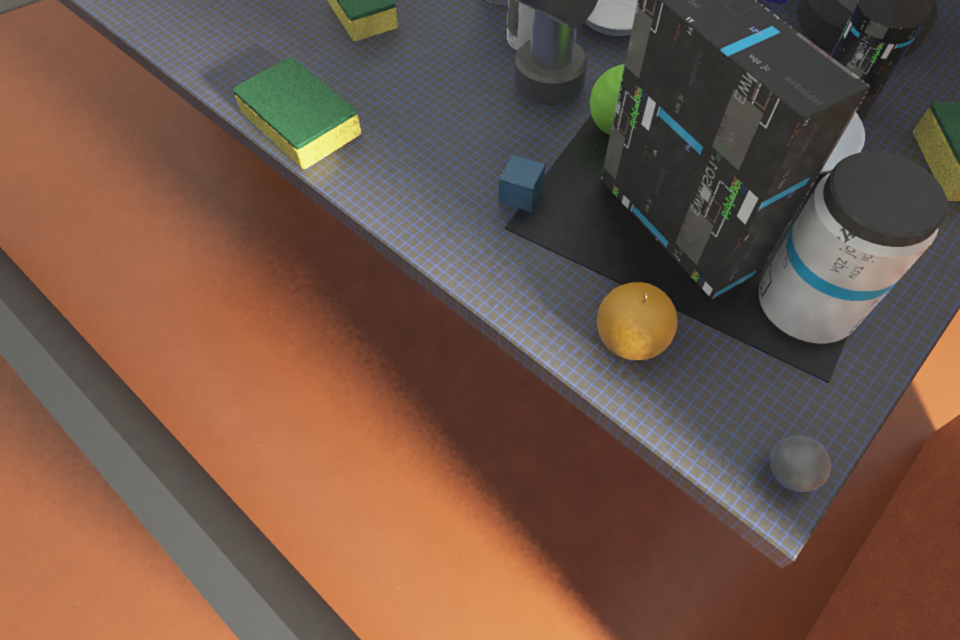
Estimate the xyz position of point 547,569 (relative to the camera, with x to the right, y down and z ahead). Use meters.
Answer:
(0.118, 0.435, 1.208)

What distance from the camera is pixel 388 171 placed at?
27.20 inches

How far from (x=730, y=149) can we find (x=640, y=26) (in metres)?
0.118

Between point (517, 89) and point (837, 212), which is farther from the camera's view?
point (517, 89)

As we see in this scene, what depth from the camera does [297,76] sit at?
717 millimetres

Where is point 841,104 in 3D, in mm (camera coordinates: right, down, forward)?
(231, -138, 443)

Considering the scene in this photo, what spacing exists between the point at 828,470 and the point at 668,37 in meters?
0.332

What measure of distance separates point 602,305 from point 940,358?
1208 mm

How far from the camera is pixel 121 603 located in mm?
1183

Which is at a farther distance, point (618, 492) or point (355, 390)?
point (355, 390)

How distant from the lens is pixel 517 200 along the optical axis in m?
0.653

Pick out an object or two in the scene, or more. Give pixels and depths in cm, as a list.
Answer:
- jar (851,245): 48.0 cm
- ball (800,463): 49.1 cm

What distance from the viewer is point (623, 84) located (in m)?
0.578

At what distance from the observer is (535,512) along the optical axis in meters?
1.259

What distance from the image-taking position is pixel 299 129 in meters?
0.676

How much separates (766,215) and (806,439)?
16.8cm

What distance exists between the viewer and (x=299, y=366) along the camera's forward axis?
141.8 cm

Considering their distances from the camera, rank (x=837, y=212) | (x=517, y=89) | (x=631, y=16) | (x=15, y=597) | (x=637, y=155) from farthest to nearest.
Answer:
(x=15, y=597), (x=631, y=16), (x=517, y=89), (x=637, y=155), (x=837, y=212)
